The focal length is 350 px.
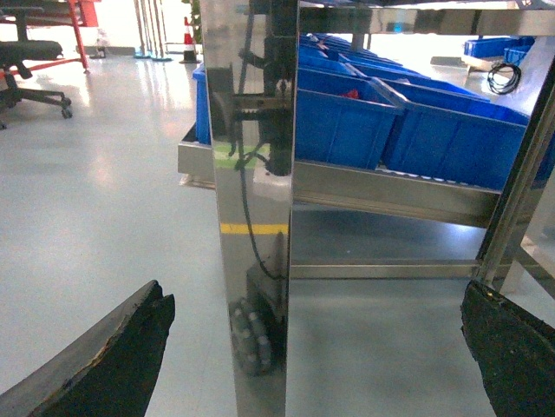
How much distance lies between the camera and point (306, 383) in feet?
2.275

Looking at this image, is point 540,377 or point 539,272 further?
point 539,272

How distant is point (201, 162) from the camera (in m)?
0.802

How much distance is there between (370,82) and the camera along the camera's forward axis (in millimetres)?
1054

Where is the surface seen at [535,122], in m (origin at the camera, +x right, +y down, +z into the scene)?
(0.532, -0.194, 0.726)

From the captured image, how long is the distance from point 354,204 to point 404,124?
22.3 cm

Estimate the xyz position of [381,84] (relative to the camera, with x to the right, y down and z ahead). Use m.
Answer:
(0.278, -0.365, 0.974)

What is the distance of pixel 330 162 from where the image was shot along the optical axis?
865 millimetres

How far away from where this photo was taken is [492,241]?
86.2 centimetres

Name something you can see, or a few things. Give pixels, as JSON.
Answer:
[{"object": "office chair", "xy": [26, 52]}]

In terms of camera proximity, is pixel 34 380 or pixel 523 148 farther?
pixel 523 148

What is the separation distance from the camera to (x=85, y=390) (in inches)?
2.53

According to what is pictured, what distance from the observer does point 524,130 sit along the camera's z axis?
82.1 centimetres

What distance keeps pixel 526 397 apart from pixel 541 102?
0.835 metres

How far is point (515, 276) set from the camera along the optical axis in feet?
2.749

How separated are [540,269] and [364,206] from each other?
1.388 ft

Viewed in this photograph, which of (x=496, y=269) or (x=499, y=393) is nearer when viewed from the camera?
(x=499, y=393)

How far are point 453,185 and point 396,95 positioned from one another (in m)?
0.262
